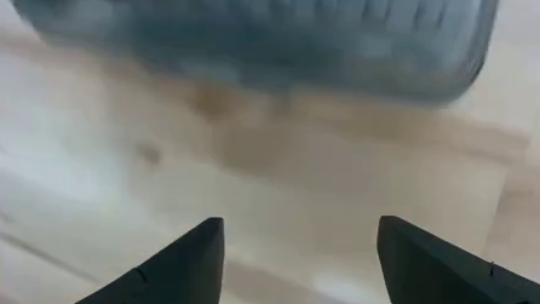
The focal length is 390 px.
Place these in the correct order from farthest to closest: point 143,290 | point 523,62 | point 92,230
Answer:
1. point 92,230
2. point 523,62
3. point 143,290

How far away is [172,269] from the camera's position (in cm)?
7.2

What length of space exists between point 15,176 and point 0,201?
2.0 centimetres

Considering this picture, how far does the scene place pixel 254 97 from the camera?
21.0 cm

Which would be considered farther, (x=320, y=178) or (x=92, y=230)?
(x=92, y=230)

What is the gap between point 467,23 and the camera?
13.7 centimetres

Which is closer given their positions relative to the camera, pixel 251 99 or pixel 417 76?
pixel 417 76

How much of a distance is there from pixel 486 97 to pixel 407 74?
0.059 metres

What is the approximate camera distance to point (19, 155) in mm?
248

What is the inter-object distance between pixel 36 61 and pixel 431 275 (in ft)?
0.853

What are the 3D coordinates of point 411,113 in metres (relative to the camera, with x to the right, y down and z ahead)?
(0.068, -0.019, 0.190)

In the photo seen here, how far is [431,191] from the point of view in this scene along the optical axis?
185 mm

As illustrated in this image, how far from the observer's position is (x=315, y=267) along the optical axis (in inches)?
7.73

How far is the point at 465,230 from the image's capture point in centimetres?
18.1

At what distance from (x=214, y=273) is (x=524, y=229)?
15.4 cm

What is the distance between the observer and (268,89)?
0.684 feet

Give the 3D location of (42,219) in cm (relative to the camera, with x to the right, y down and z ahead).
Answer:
(-14.0, 4.2, 24.0)
